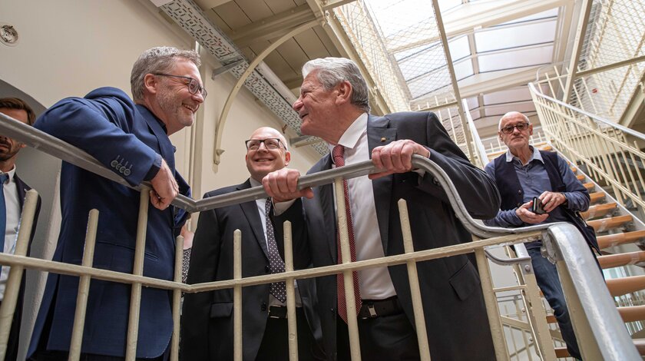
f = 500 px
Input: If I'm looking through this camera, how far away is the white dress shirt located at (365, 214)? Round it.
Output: around 1.2m
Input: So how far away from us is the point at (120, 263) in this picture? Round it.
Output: around 1.0m
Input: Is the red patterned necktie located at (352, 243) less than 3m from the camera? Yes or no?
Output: yes
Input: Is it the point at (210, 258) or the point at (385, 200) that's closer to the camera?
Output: the point at (385, 200)
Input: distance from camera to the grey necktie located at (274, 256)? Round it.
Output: around 1.6m
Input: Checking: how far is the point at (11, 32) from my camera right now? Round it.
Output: around 1.7m
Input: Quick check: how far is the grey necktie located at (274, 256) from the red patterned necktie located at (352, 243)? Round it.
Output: around 0.5m
